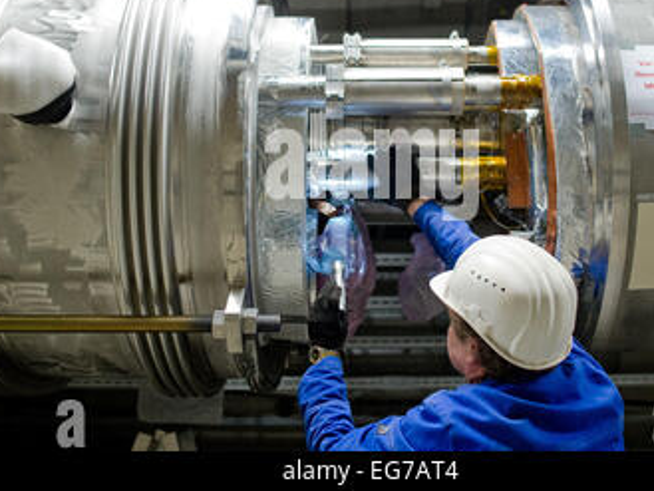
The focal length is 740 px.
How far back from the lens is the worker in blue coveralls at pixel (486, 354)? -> Roughly 145 centimeters from the viewpoint.
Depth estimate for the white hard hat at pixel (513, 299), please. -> Depth: 141 centimeters.
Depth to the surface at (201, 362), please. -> 163 centimeters from the camera.
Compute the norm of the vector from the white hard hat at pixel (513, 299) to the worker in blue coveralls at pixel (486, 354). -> Roughly 13 centimeters.
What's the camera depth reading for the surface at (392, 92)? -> The depth is 162 centimeters.
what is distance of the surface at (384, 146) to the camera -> 170 centimeters, roughly.
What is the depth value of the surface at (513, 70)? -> I'd estimate 169 centimeters.
